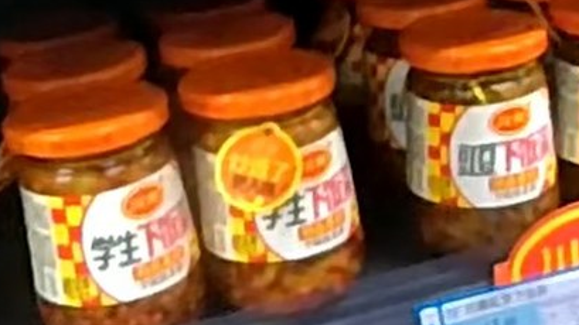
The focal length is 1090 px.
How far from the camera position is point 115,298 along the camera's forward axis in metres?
0.443

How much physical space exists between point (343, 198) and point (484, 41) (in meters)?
0.092

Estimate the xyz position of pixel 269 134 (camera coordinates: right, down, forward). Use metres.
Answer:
(-0.008, -0.011, 0.439)

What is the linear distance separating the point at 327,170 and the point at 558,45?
126 mm

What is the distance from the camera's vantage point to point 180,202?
454mm

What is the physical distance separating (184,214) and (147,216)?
0.065 ft

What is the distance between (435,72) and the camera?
0.464 m

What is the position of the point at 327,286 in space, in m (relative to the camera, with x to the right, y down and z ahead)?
(0.017, 0.054, 0.472)

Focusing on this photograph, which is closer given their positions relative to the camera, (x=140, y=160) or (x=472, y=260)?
(x=140, y=160)

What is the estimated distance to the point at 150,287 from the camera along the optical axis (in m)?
0.448

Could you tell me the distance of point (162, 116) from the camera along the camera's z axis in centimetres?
43.8

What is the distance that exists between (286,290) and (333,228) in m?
0.033

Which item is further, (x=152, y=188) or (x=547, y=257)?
(x=547, y=257)

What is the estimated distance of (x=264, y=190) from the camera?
1.421 feet

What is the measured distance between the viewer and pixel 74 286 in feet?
1.452

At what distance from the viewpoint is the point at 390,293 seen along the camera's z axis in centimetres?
48.6

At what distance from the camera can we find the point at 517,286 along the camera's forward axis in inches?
19.10

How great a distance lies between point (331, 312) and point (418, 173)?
2.91 inches

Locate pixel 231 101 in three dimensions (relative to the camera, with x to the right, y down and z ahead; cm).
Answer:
(-2.3, -2.5, 44.0)

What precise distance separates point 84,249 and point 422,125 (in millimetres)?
153

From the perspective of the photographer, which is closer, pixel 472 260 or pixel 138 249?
pixel 138 249
